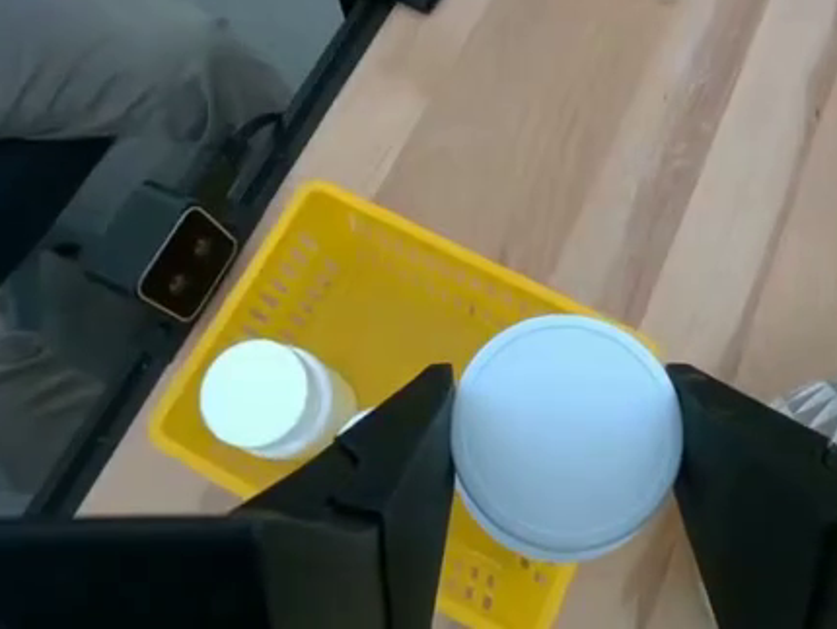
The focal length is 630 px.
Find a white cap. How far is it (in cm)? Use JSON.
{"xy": [567, 421], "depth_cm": 10.6}
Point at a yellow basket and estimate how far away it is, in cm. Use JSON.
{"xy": [361, 289], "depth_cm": 30.1}
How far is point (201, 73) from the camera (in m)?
0.595
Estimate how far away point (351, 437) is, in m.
0.076
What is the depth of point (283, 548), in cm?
3.9
